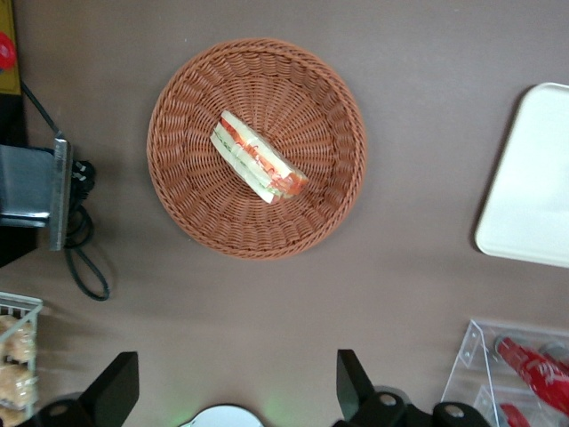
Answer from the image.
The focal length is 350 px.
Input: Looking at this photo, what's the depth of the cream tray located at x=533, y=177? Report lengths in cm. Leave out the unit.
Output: 52.8
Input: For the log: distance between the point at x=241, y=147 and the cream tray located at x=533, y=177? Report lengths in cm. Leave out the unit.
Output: 45.0
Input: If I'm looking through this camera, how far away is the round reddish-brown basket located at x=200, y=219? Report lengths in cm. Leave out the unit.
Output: 50.1
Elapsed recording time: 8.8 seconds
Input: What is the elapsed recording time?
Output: 8.8 seconds
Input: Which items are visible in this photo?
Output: The photo shows a sandwich, a woven basket, a white tray, red bottles or cans in a clear container, a wire basket of brownish wrapped items, a black cable, a metal device and black gripper parts.
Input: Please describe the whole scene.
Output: The view looks down on a plain greyish surface, with food resting in a woven basket near the upper centre. A white tray and a clear container of red drinks lie along the right side, while a metal device with a black cable and a wire basket of wrapped items are on the left. Black gripper parts and part of a white round object appear along the bottom edge.
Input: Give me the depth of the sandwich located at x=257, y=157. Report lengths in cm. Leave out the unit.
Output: 41.3
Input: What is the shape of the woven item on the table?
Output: Round
